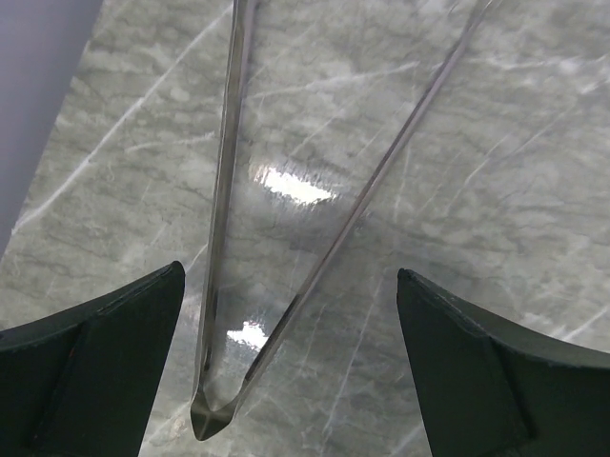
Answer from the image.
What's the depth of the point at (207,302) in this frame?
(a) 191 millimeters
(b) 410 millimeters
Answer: a
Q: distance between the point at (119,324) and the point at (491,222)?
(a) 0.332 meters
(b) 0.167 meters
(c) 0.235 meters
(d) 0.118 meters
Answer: b
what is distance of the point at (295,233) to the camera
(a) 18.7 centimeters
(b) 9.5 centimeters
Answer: a
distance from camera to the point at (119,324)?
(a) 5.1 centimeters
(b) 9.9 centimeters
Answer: b
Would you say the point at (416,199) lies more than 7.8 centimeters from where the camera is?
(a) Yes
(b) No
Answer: a
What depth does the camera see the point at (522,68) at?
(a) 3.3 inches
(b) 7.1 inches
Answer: b
